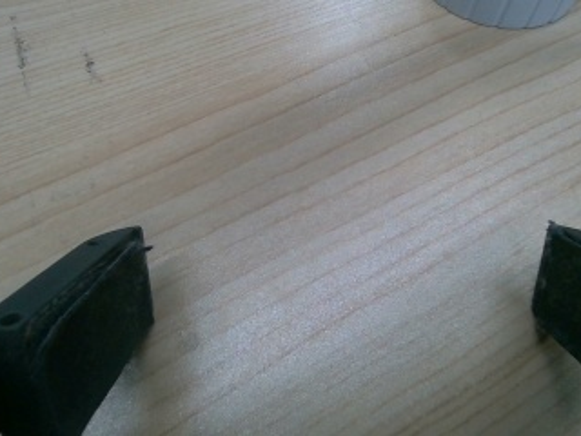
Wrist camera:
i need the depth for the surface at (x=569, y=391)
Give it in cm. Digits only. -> 8.6
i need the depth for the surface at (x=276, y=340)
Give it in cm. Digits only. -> 9.3
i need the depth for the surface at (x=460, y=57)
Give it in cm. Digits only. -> 13.3
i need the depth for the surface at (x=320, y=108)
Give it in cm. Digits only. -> 12.4
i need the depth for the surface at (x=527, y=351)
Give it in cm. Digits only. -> 9.0
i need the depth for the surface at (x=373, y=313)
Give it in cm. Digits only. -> 9.5
